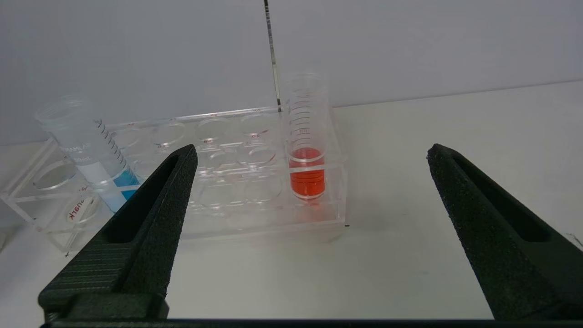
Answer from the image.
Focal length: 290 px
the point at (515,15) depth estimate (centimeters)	31.6
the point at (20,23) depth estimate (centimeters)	29.2
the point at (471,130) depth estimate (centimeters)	33.6
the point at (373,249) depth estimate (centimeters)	23.7
